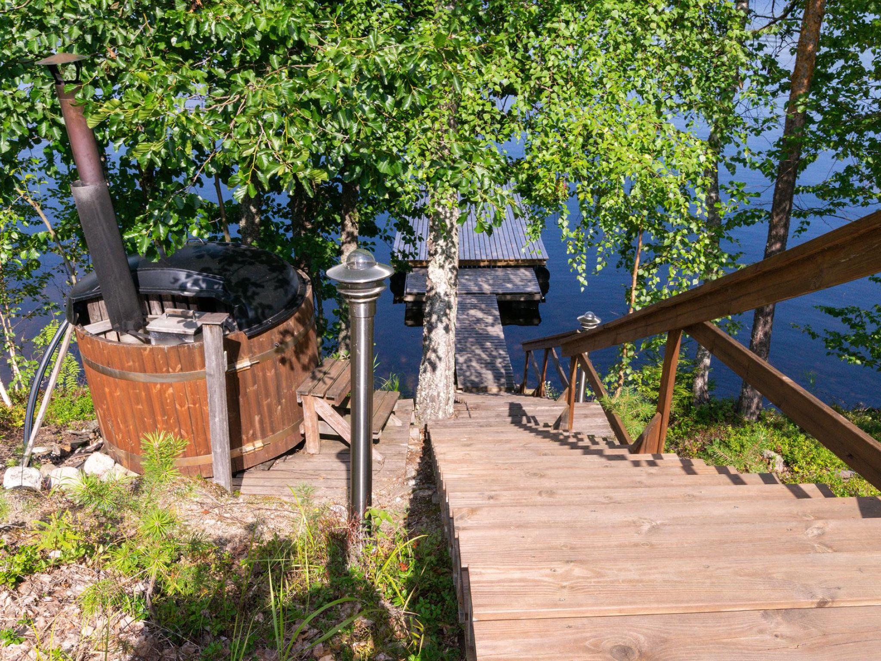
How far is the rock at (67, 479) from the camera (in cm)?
490.6
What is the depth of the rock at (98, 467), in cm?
547.7
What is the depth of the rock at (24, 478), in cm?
482.4
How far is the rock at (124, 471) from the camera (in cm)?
543.2
